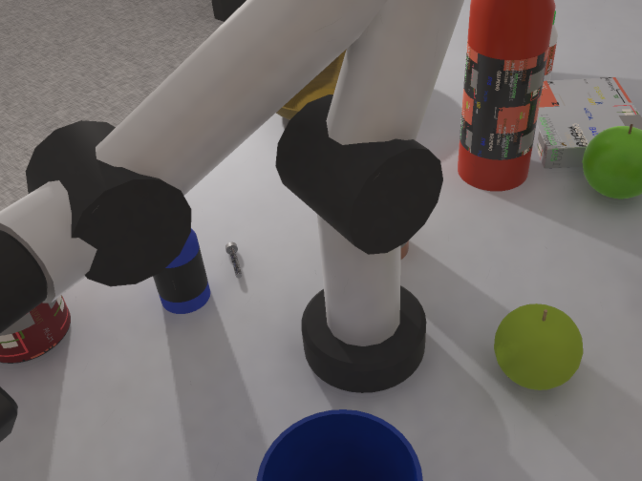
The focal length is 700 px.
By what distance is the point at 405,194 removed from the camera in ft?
1.426

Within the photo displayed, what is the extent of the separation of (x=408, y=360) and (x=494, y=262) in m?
0.161

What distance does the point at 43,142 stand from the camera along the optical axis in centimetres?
45.2

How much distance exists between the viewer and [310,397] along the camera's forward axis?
54.6cm

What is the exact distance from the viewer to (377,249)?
17.65 inches

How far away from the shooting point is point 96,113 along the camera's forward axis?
2.245 metres

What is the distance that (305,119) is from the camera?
0.452m

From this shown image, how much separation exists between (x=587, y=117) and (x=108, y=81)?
1964 mm

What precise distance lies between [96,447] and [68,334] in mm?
124

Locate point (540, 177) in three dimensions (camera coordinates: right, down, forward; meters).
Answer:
(0.234, -0.068, 0.735)

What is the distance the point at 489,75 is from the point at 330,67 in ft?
1.026

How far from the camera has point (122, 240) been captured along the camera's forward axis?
0.426 meters

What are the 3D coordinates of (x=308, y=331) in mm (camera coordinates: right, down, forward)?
(-10, 72, 550)

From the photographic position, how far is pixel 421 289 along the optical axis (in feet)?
2.046

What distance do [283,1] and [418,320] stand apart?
10.86 inches

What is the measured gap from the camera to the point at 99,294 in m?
0.647

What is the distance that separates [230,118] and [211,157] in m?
0.030

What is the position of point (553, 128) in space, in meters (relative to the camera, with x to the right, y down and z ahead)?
(0.256, -0.123, 0.755)
